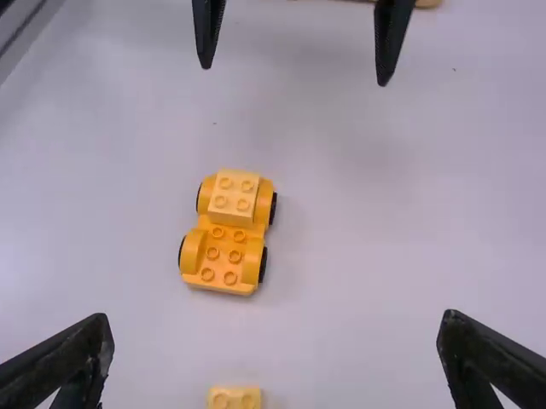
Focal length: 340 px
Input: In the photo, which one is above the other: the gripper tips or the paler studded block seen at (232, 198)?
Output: the paler studded block seen at (232, 198)
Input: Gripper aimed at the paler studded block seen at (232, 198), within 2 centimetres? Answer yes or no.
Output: no
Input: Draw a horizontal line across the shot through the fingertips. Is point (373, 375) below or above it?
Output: below
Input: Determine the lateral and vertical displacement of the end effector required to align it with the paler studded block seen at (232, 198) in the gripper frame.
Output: 3.2 centimetres left, 2.8 centimetres down
